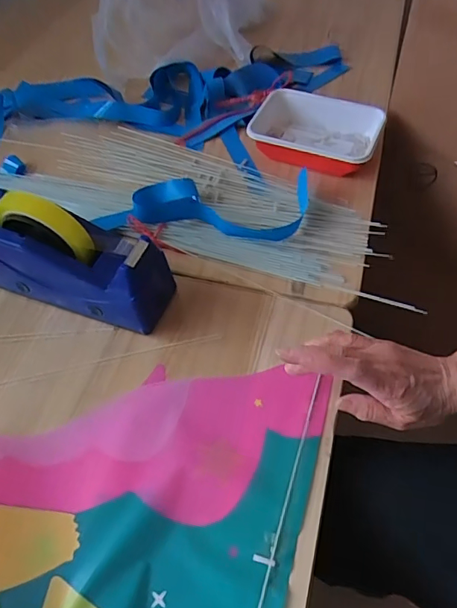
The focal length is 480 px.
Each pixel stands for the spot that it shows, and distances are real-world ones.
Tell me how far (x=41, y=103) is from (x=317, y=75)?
1.445ft

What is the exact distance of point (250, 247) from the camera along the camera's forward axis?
0.55m

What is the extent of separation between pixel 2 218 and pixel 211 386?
25.9cm

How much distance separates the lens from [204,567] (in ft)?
1.28

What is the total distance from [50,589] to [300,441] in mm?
229

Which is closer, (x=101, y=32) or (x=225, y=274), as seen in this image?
(x=225, y=274)

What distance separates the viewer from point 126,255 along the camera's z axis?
0.45 m

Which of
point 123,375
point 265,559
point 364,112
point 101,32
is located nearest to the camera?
point 265,559

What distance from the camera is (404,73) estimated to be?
58.4 cm

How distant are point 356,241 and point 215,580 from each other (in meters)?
0.37

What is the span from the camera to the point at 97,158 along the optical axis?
68.1 cm

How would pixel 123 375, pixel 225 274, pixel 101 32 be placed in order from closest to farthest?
pixel 123 375 → pixel 225 274 → pixel 101 32

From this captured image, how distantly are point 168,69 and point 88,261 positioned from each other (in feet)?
1.49

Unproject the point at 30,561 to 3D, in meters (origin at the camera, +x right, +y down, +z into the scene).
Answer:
(-0.154, 0.202, 0.393)

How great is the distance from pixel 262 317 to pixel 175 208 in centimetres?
18.1

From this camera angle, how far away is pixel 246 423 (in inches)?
17.77

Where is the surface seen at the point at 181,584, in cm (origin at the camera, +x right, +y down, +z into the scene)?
(-3.6, 22.0, 38.6)

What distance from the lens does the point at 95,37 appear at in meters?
0.74

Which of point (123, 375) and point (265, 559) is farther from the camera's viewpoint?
point (123, 375)

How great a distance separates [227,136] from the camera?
0.69 metres

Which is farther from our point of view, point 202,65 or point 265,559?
point 202,65

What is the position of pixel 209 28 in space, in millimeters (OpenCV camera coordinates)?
(-30, -433, 742)

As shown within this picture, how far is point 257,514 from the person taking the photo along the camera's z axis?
1.352 ft
